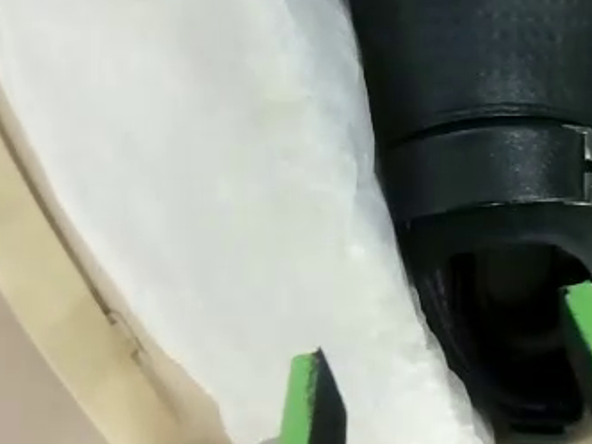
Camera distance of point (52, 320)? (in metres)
0.335
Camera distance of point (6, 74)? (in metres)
0.253
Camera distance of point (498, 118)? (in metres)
0.179
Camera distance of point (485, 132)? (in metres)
0.179
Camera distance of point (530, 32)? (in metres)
0.174
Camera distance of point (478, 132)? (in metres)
0.179
